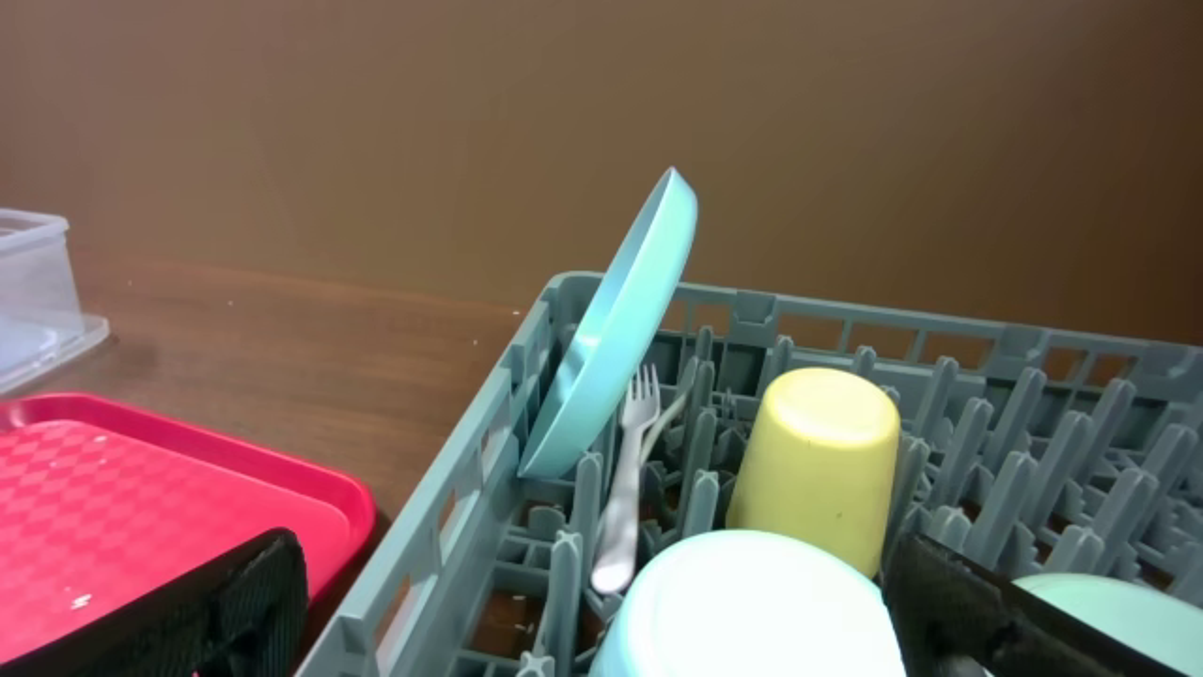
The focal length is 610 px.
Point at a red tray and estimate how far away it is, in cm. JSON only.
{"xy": [136, 491], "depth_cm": 35.8}
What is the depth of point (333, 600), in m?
0.298
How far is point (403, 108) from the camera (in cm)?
57.8
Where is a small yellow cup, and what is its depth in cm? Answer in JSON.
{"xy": [816, 472], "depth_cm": 24.8}
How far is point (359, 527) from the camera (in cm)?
33.5
